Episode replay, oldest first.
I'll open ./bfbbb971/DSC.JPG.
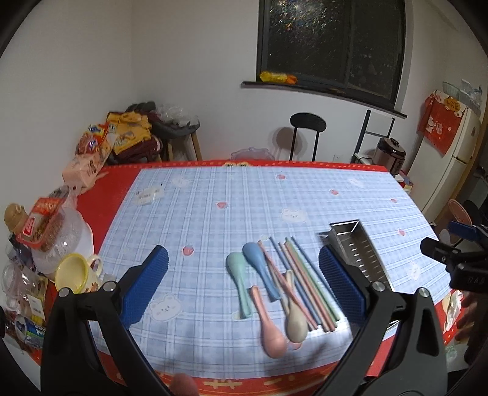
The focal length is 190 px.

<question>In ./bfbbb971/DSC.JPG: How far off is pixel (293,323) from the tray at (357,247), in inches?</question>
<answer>approx. 10.2 inches</answer>
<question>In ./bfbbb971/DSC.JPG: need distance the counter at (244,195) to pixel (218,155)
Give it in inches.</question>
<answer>approx. 38.3 inches</answer>
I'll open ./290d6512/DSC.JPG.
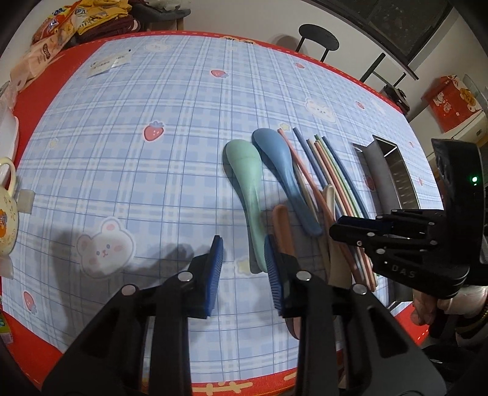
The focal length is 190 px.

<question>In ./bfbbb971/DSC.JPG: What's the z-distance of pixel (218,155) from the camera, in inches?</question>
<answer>approx. 56.5 inches</answer>
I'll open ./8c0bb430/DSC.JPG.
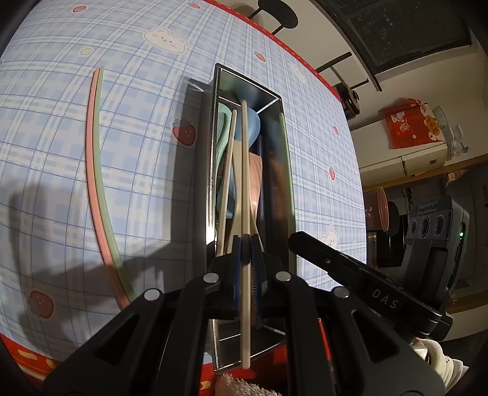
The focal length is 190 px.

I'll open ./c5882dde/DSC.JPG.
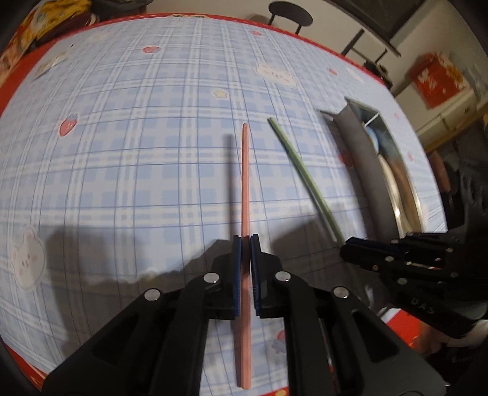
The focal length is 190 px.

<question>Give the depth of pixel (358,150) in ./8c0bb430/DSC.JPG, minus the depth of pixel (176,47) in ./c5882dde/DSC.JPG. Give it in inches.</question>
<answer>53.3 inches</answer>
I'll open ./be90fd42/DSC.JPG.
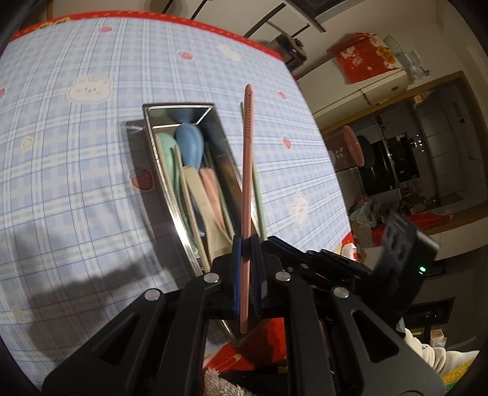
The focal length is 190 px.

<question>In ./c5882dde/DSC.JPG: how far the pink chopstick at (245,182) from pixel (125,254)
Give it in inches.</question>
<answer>approx. 4.1 inches</answer>
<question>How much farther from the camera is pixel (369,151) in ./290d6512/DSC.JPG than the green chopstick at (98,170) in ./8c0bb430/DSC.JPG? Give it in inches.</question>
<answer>6.2 inches</answer>
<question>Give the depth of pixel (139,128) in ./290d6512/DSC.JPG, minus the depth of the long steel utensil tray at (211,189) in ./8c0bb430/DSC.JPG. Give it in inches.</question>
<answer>2.4 inches</answer>
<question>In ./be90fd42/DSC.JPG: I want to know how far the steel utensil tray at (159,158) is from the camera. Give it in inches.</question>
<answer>approx. 6.5 inches</answer>
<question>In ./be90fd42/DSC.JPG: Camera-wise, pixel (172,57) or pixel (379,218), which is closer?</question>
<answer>pixel (172,57)</answer>
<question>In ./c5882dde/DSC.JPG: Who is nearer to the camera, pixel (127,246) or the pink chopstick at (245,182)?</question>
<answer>pixel (127,246)</answer>
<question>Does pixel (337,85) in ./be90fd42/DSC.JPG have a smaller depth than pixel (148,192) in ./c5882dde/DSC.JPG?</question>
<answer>no</answer>
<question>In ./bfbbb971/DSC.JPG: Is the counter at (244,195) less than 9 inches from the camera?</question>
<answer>no</answer>
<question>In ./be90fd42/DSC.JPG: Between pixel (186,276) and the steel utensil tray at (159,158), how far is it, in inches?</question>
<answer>approx. 5.1 inches</answer>
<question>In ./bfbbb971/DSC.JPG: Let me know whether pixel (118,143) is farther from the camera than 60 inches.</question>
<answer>no</answer>
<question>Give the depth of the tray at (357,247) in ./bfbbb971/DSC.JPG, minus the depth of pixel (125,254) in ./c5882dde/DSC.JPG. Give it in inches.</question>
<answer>11.4 inches</answer>
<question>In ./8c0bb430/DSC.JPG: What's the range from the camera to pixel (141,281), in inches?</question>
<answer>approx. 4.7 inches</answer>
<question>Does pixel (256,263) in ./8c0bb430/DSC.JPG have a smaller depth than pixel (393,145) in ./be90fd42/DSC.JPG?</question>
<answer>yes</answer>
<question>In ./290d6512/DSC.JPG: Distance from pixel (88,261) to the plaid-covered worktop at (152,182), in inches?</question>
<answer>approx. 4.2 inches</answer>
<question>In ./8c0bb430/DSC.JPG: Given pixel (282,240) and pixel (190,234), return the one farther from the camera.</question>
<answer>pixel (282,240)</answer>
